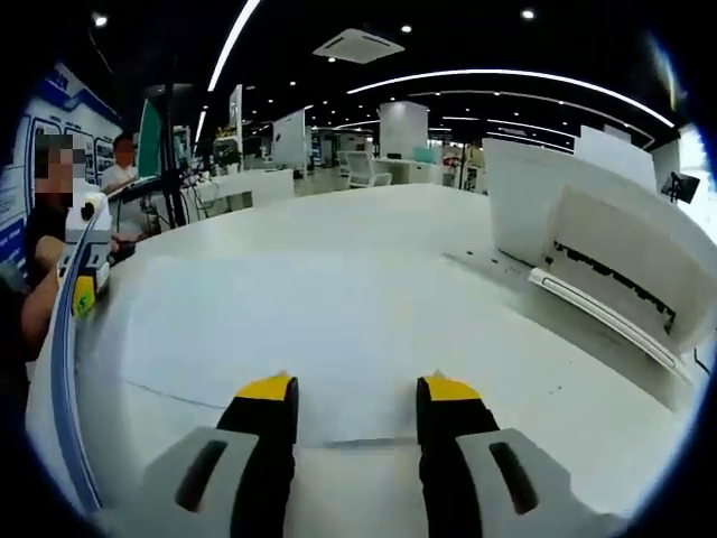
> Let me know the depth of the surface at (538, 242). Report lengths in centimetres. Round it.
Roughly 22 centimetres.
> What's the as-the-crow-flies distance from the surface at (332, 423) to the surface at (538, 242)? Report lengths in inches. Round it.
Approximately 11 inches.
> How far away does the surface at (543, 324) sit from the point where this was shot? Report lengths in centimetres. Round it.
About 15 centimetres.
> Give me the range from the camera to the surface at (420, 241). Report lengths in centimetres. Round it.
Roughly 31 centimetres from the viewpoint.
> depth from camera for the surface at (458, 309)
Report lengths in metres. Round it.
About 0.18 metres.
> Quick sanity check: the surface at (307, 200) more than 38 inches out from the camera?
no
